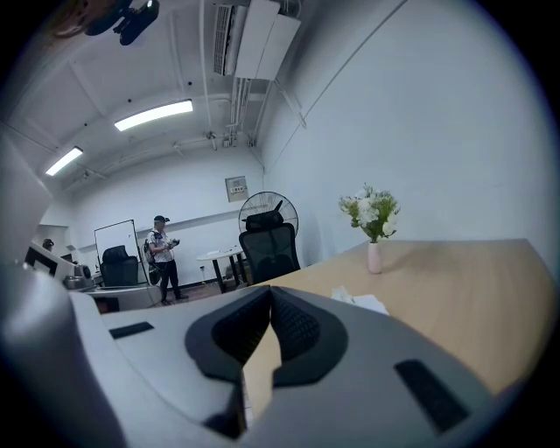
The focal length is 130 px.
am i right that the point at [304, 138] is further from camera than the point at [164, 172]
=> No.
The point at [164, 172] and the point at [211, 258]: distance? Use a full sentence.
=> The real-world distance between the point at [164, 172] and the point at [211, 258] is approximately 2.28 m.
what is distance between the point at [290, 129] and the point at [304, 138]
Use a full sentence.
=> As the crow flies, the point at [290, 129] to the point at [304, 138] is 0.38 m.
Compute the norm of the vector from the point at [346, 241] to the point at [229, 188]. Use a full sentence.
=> The distance separating the point at [346, 241] and the point at [229, 188] is roughly 2.54 m.
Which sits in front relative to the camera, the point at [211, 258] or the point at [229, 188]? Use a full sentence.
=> The point at [211, 258] and the point at [229, 188] differ in depth, and the closer of them is the point at [211, 258].
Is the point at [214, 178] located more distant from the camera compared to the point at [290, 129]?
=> Yes.
